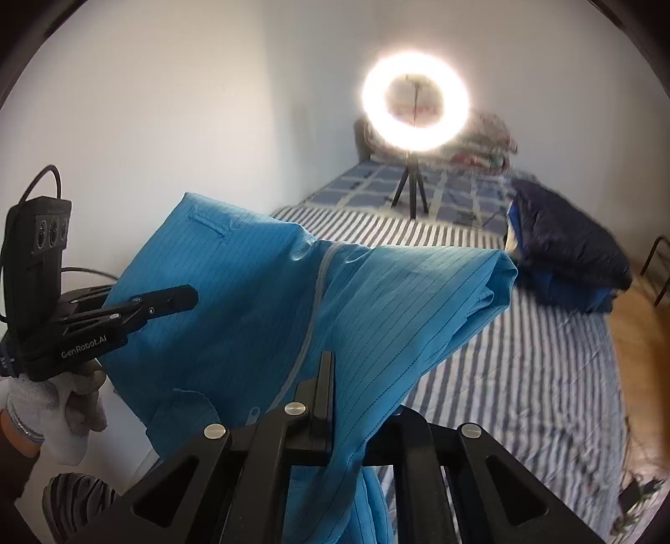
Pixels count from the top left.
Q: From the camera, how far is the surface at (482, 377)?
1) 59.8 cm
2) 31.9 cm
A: 2)
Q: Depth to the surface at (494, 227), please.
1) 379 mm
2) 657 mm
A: 2)
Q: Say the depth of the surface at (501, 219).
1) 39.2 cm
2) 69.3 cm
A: 2)
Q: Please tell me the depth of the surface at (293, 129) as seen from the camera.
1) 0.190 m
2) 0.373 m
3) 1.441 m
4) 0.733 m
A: 4)
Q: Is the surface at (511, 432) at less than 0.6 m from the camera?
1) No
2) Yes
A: 2)
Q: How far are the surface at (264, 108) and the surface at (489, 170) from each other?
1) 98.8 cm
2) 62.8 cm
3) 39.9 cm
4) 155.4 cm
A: 1)
